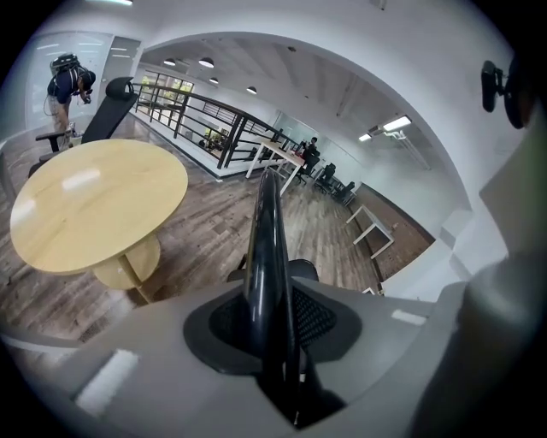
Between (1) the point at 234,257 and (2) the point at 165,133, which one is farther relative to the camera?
(2) the point at 165,133

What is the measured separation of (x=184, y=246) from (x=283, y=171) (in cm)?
368.1

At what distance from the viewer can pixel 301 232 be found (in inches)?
76.09

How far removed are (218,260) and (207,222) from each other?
40.6 centimetres

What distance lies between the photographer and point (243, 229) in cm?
135.9

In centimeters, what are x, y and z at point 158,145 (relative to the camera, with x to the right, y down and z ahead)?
(-196.2, -123.9, 168.5)

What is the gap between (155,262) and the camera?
1.605 feet

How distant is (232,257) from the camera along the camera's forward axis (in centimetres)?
105.2

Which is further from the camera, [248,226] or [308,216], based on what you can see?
[308,216]

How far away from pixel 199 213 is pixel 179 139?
1949 millimetres

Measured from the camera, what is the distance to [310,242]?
6.101 feet

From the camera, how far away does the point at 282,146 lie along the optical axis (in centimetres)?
205.4

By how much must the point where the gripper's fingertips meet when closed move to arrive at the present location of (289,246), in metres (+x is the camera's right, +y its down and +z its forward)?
(0.231, 0.336, 1.433)

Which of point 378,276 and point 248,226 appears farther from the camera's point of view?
point 378,276

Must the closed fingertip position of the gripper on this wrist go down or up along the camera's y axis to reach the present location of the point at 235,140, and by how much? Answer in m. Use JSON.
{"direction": "up", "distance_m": 1.169}

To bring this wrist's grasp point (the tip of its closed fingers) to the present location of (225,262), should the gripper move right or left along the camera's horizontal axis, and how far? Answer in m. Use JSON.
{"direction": "left", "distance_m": 0.372}

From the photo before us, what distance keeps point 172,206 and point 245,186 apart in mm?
1905

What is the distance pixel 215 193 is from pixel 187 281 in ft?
3.628

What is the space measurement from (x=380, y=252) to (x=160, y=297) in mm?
4014

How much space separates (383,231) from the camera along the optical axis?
2.386 m

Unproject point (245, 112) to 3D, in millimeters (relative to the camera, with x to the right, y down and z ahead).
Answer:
(-320, -1372, 1442)

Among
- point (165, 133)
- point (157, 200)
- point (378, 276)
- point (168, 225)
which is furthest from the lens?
point (378, 276)

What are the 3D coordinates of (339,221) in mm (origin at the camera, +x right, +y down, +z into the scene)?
(2018, 175, 3451)

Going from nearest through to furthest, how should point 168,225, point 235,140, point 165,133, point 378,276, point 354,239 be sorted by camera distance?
point 168,225 < point 235,140 < point 165,133 < point 378,276 < point 354,239

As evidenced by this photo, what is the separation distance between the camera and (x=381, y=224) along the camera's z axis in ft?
9.084

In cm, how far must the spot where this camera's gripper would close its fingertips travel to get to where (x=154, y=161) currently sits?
55.1

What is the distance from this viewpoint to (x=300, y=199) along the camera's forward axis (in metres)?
2.974
